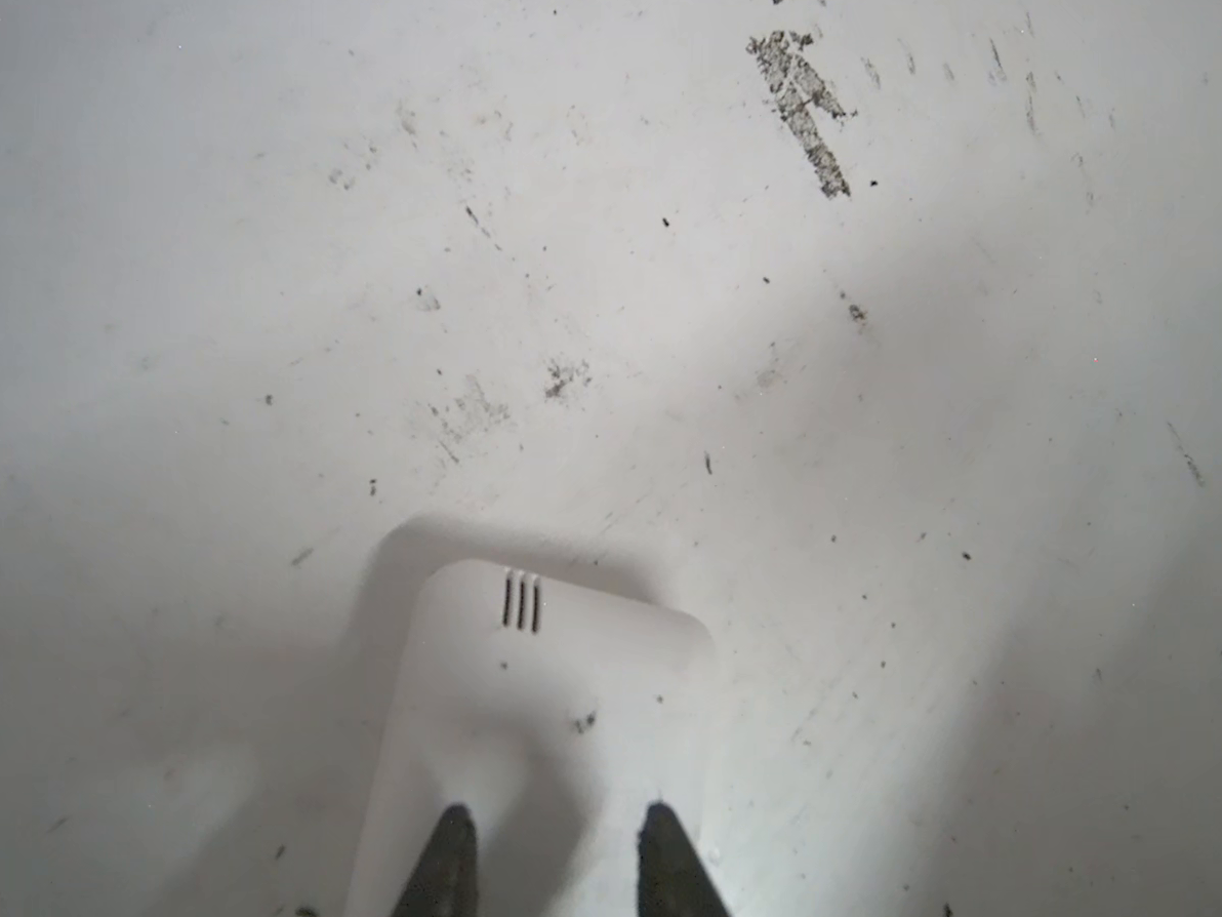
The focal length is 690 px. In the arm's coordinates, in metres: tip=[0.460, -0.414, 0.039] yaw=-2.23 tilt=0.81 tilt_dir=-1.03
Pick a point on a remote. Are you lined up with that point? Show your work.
Remote: at (562, 661)
Going straight down, the gripper lands at: (526, 827)
Offset right in the picture ≈ 0.006 m
Offset up in the picture ≈ 0.022 m
Picture right, in the arm's axes = (cos(yaw), sin(yaw)) = (cos(-2.23), sin(-2.23)) = (-0.612, -0.790)
Picture up, in the arm's axes = (-sin(yaw), cos(yaw)) = (0.790, -0.612)
Move = offset right × picture right + offset up × picture up = 0.006 × (-0.612, -0.790) + 0.022 × (0.790, -0.612) = (0.014, -0.018) m
Goal = tip + move = (0.460, -0.414) + (0.014, -0.018) = (0.474, -0.432) m
Distance to move = √(0.014² + (-0.018)²) = 0.023 m
Lined up (within 0.02 m)? 0.023 ≥ 0.02, so no
